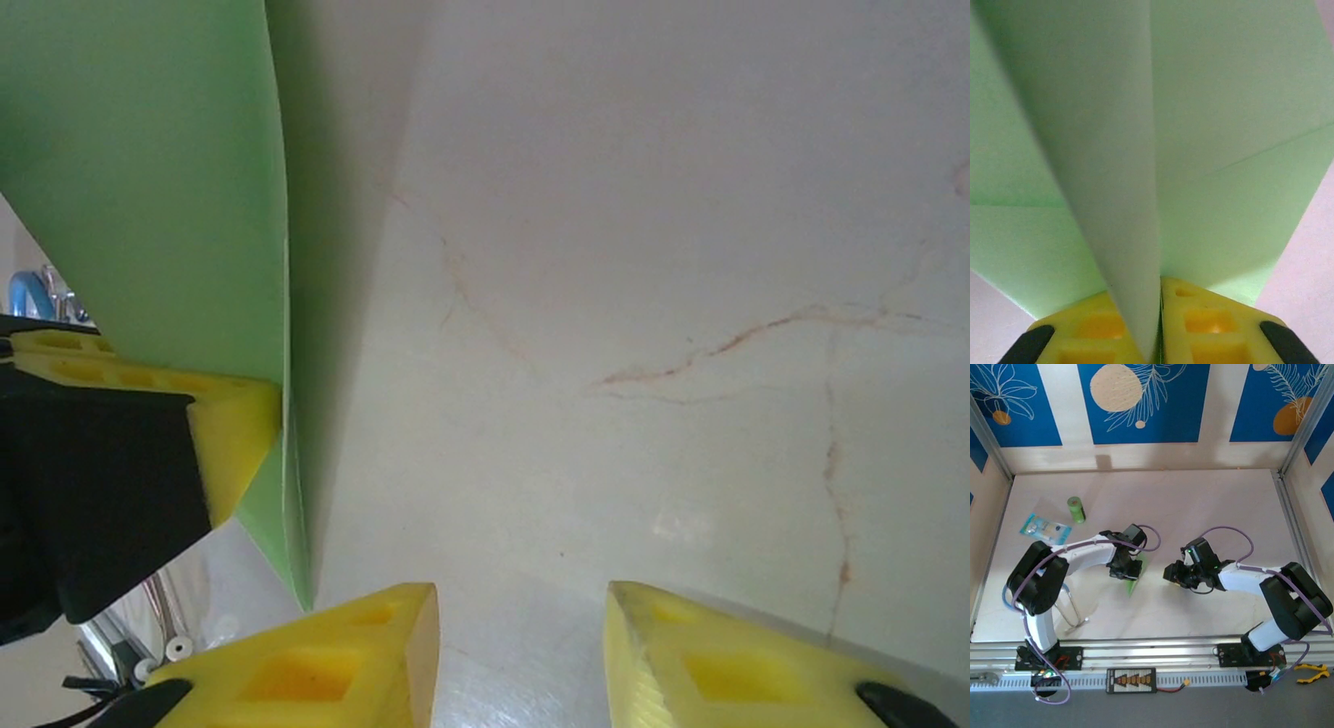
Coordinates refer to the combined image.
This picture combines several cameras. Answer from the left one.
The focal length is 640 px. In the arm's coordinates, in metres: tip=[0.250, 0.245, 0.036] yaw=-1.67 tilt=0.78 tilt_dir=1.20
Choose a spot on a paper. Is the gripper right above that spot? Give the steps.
Paper: pixel (146, 195)
Going straight down, the gripper lands at: (619, 551)
Offset right in the picture ≈ -0.119 m
Offset up in the picture ≈ 0.061 m
Picture right, in the arm's axes = (cos(yaw), sin(yaw)) = (cos(-1.67), sin(-1.67)) = (-0.099, -0.995)
Picture up, in the arm's axes = (-sin(yaw), cos(yaw)) = (0.995, -0.099)
Move = offset right × picture right + offset up × picture up = -0.119 × (-0.099, -0.995) + 0.061 × (0.995, -0.099) = (0.072, 0.112) m
New position = tip + move = (0.250, 0.245) + (0.072, 0.112) = (0.322, 0.357) m
Distance to move = √(0.072² + 0.112²) = 0.133 m
Lined up (within 0.02 m)? 0.133 ≥ 0.02, so no
